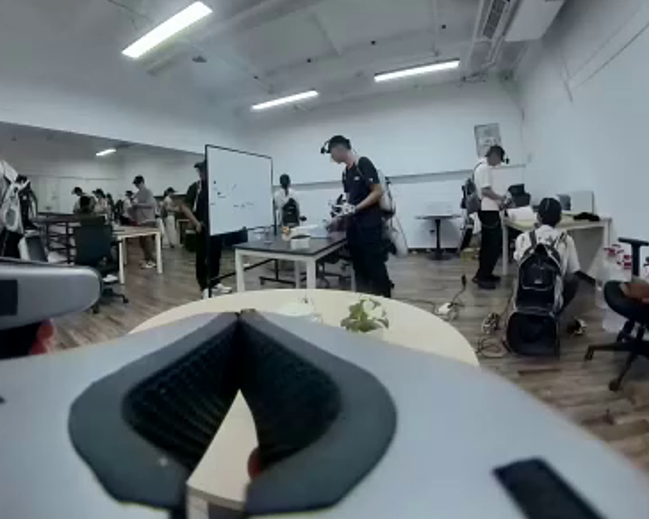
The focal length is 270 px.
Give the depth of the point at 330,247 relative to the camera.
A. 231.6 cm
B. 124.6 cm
A. 231.6 cm
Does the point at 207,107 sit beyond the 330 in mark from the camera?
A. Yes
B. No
B. No
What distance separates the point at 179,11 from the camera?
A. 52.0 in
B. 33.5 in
A. 52.0 in
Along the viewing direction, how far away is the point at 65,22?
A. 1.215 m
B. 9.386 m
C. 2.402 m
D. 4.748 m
A. 1.215 m
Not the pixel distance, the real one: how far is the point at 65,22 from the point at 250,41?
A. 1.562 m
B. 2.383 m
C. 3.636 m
B. 2.383 m
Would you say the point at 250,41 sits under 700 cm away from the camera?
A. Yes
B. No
A. Yes
